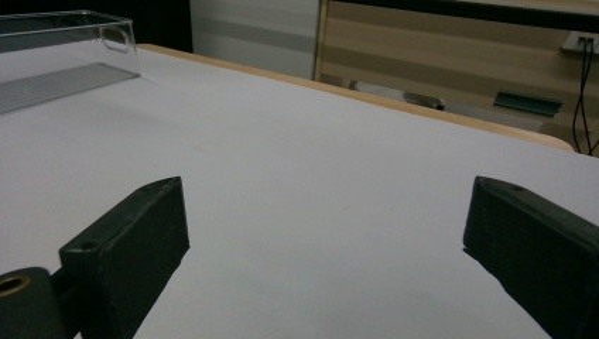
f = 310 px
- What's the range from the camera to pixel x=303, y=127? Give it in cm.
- Estimated at 33.9 centimetres.
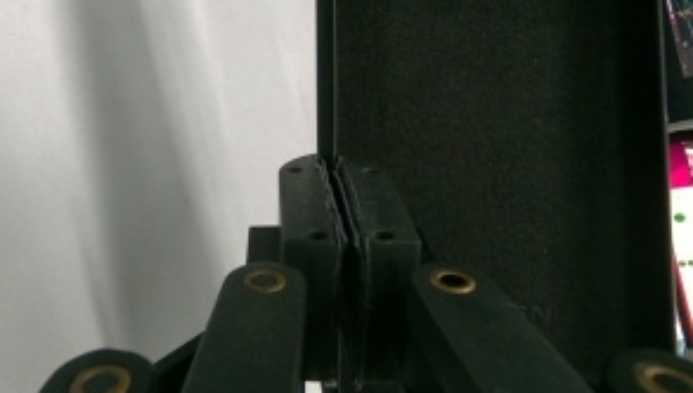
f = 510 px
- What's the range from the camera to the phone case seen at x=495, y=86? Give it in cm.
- Estimated at 11.2 centimetres.
